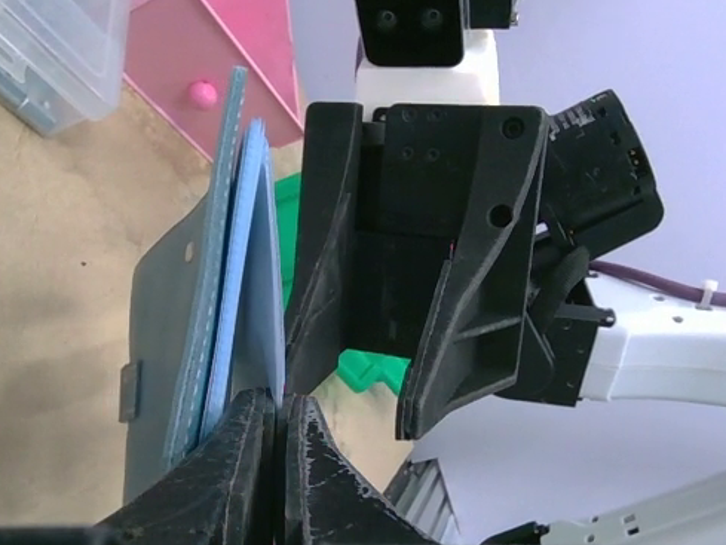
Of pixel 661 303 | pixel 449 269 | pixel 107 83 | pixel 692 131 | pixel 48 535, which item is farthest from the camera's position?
pixel 692 131

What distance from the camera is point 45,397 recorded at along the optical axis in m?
0.26

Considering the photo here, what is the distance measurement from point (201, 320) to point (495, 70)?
7.87 inches

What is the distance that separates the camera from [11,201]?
28.0 centimetres

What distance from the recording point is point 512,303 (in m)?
0.23

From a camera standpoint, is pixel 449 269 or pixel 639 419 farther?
pixel 639 419

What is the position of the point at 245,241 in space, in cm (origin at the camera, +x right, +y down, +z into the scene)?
(-2.4, -0.6, 13.0)

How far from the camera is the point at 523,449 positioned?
785 mm

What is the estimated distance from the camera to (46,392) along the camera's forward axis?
0.26m

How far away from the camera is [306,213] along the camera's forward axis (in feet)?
0.76

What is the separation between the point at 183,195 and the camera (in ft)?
1.41

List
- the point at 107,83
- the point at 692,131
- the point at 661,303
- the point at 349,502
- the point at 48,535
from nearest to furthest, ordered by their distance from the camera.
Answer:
the point at 48,535
the point at 349,502
the point at 107,83
the point at 661,303
the point at 692,131

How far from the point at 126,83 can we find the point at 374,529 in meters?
0.40

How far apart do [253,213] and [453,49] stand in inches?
5.98

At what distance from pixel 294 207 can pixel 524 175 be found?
1.156ft

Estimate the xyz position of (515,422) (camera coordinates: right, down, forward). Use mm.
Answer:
(184, 182, 786)

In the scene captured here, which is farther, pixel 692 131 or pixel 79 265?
pixel 692 131

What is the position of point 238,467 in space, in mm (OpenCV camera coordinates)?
(-19, 29, 93)

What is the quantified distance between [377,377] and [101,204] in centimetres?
32.8

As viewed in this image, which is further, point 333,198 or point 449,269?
point 333,198

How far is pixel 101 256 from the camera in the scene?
1.080 ft

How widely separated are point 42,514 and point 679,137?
716 millimetres

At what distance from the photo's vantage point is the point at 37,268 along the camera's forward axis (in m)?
0.28
